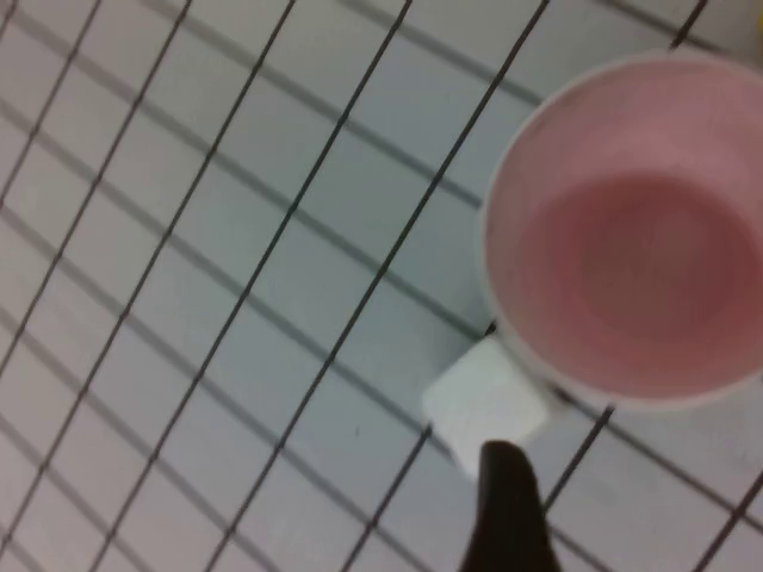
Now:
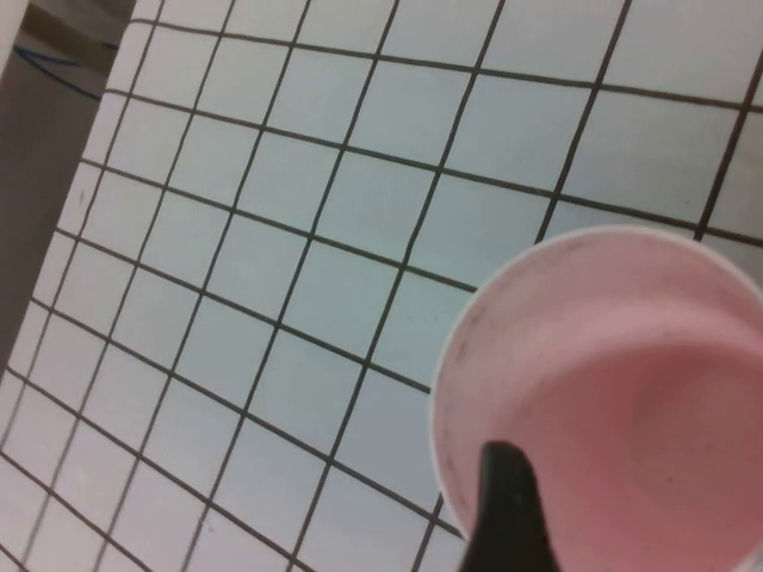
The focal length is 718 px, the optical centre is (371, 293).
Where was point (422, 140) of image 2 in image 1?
out of view
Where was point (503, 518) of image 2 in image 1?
on the gripper
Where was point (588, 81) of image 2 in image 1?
out of view
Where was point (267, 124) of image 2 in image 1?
out of view
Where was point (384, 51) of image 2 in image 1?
out of view
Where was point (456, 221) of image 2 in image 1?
out of view
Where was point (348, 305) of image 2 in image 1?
[349, 60]
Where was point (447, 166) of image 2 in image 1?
out of view
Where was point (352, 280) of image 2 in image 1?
[357, 35]
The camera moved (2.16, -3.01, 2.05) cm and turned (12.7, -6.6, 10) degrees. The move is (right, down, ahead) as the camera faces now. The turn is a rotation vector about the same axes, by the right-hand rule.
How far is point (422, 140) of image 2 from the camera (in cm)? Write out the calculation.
In image 1: out of view, so can't triangulate
Depth ≈ 25.3 cm
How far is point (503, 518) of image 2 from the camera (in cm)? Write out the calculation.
In image 1: it moves with the camera, so can't triangulate
Depth ≈ 9.0 cm
